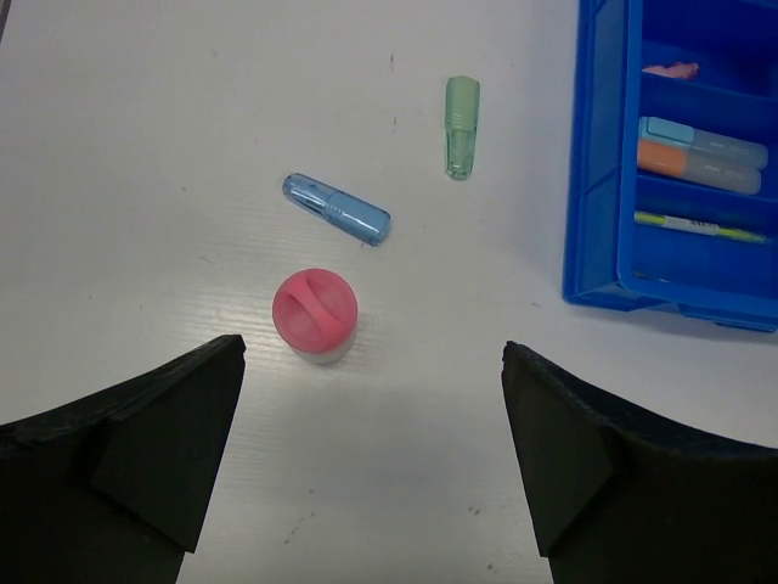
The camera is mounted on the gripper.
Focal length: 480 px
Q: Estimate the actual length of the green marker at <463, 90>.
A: around 8.5 cm
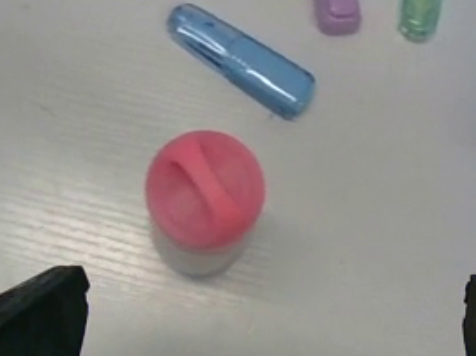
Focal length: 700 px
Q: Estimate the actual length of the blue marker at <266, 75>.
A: around 8.6 cm
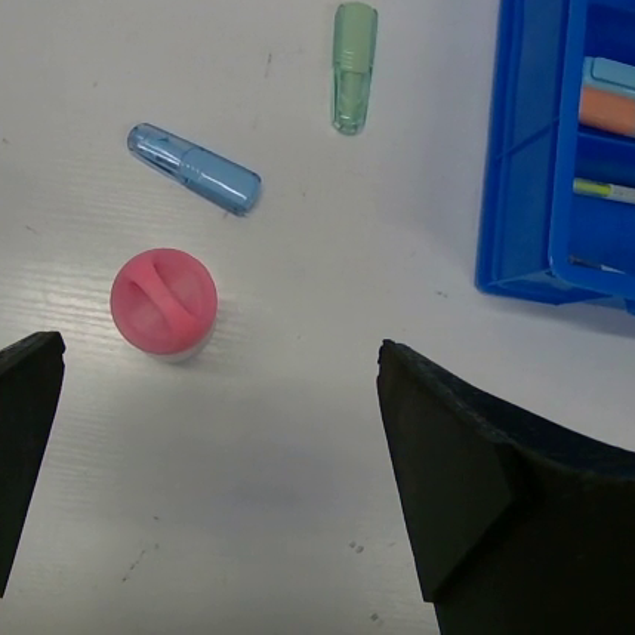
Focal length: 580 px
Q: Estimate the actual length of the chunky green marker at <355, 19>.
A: around 8.5 cm
